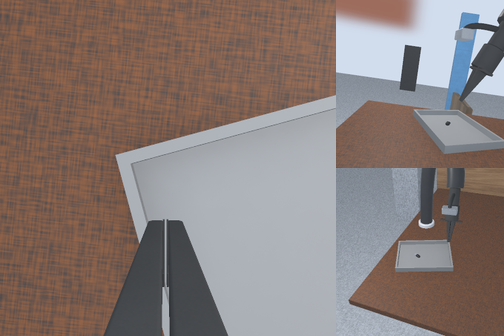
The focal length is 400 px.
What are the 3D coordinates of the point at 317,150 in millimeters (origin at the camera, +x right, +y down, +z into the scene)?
(102, -12, 278)

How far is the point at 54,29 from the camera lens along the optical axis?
0.277 m

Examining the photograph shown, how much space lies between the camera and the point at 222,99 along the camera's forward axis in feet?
0.916

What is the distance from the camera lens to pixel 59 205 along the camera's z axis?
27.8 centimetres

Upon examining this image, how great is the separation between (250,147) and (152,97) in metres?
0.075

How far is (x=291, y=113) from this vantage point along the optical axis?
0.257 meters

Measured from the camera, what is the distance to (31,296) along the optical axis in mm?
279

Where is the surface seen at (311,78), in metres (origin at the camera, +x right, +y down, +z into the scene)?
(0.099, -0.061, 0.280)

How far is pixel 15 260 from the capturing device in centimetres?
27.8

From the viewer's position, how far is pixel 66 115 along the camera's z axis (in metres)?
0.278

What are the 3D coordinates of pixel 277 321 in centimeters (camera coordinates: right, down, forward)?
(7.5, 10.6, 27.8)

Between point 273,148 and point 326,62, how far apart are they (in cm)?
7.0

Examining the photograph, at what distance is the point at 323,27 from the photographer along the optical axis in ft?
0.918

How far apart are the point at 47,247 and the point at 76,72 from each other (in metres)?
0.124

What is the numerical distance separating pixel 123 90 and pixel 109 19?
0.165ft

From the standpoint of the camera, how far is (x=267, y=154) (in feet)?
0.909
